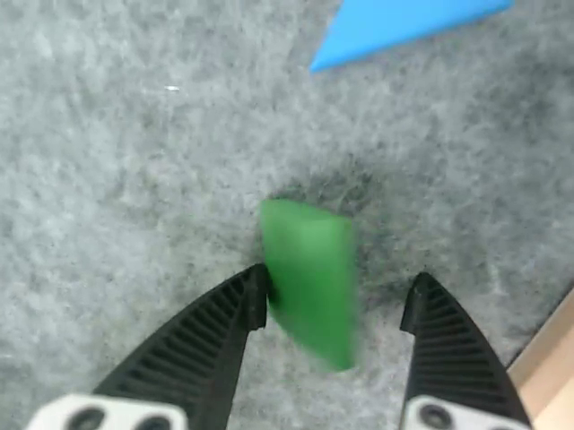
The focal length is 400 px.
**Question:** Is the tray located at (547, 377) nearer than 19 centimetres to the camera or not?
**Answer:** Yes.

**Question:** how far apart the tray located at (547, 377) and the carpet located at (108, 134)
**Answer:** About 14.0 centimetres, straight-line.

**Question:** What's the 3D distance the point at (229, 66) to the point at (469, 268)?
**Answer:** They're about 8.7 centimetres apart.

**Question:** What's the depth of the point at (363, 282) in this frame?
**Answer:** 11.9 centimetres or so.

